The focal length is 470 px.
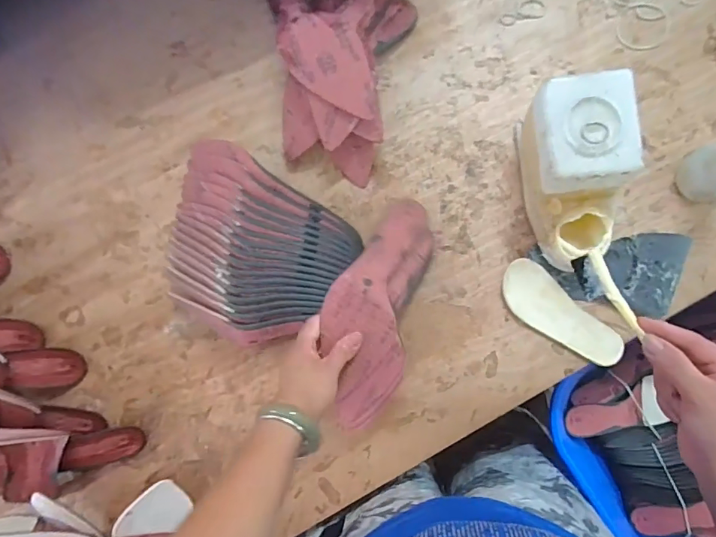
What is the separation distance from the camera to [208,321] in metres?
0.66

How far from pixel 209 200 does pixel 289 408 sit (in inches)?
11.08

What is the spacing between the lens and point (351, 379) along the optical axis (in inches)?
21.54

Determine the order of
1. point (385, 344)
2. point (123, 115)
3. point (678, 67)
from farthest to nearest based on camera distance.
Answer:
point (123, 115) → point (678, 67) → point (385, 344)

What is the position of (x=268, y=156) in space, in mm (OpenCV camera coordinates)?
(-111, -142, 668)

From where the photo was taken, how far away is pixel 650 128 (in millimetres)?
613

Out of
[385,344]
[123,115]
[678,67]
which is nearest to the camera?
[385,344]

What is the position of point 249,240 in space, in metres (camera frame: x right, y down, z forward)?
(-0.122, -0.028, 0.586)

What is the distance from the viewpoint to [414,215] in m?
0.62

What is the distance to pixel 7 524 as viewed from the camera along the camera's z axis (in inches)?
25.25

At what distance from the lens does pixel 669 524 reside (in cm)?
65.2

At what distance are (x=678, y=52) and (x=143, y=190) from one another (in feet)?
2.42

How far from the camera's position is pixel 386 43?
2.167 feet

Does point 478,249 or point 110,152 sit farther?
point 110,152

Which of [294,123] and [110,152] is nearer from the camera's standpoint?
[294,123]

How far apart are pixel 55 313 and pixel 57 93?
0.30 m

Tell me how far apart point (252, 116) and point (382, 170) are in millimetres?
197

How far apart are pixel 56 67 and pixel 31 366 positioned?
0.41m

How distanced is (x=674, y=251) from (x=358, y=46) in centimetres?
45.4

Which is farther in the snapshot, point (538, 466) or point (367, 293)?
point (538, 466)

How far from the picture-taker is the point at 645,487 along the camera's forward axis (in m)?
0.70

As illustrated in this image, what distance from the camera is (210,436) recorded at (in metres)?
0.64

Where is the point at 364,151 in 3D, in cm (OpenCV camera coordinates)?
(1.4, -14.8, 63.8)
